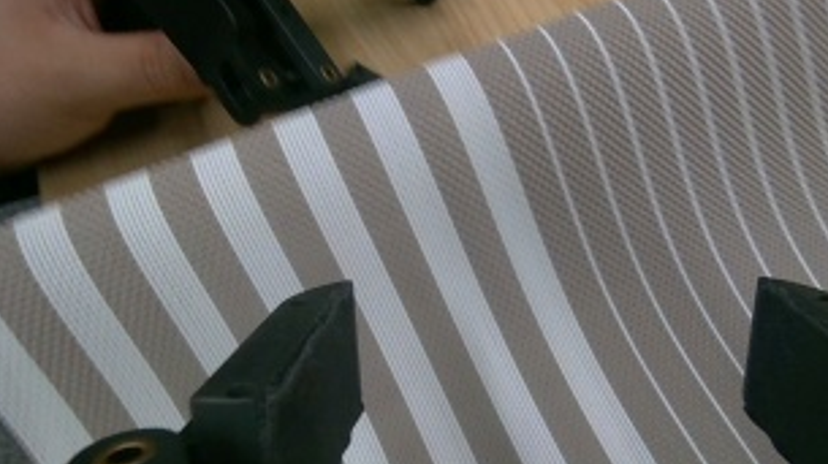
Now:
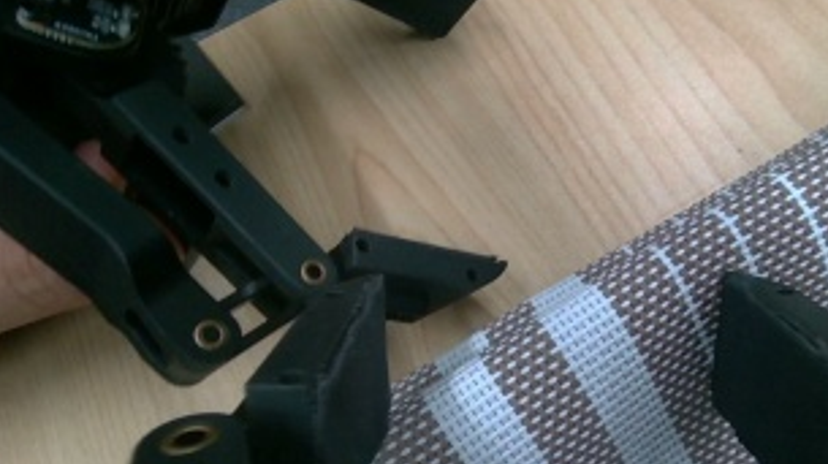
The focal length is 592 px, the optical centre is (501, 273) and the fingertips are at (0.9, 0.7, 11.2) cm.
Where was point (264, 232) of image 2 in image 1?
[303, 44]
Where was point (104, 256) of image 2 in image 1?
[219, 24]
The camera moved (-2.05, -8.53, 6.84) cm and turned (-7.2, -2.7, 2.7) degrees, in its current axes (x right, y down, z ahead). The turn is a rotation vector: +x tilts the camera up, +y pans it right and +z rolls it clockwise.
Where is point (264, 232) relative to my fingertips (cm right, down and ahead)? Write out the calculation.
In image 1: (303, 44)
Lens distortion: small
With the camera's turn undone = (303, 44) rotated by (7.2, 2.7, -2.7) degrees = (310, -32)
Shift in y = -32 − 232 = -264 px
Pixels from centre = -32 − 273 = -305 px
Depth = (focal length × move down − pixels from centre × move ahead) ÷ shift = (592 × (-8.53) − (-305) × 6.84) ÷ (-264) = (-5049.76 − (-2086.2)) ÷ (-264) = -2963.56 ÷ (-264) = 11.2 cm
Right of the camera = (x − centre x) × depth ÷ focal length = (264 − 501) × 11.2 ÷ 592 = -4.5 cm
Down from the camera = (y − centre y) × depth ÷ focal length = (232 − 273) × 11.2 ÷ 592 = -0.8 cm
Offset = (right, down, depth) − fingertips = (-4.5, -0.8, 11.2) − (0.9, 0.7, 11.2) = (-5.4, -1.5, 0.0) cm
Between the fingers? no
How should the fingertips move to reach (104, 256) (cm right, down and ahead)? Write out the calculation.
In image 1: (219, 24)
Lens distortion: small
With the camera's turn undone = (219, 24) rotated by (7.2, 2.7, -2.7) degrees = (223, -48)
Shift in y = -48 − 256 = -304 px
Pixels from centre = -48 − 273 = -321 px
Depth = (focal length × move down − pixels from centre × move ahead) ÷ shift = (592 × (-8.53) − (-321) × 6.84) ÷ (-304) = (-5049.76 − (-2195.64)) ÷ (-304) = -2854.12 ÷ (-304) = 9.4 cm
Right of the camera = (x − centre x) × depth ÷ focal length = (104 − 501) × 9.4 ÷ 592 = -6.3 cm
Down from the camera = (y − centre y) × depth ÷ focal length = (256 − 273) × 9.4 ÷ 592 = -0.3 cm
Offset = (right, down, depth) − fingertips = (-6.3, -0.3, 9.4) − (0.9, 0.7, 11.2) = (-7.2, -1.0, -1.8) cm
Between the fingers? no
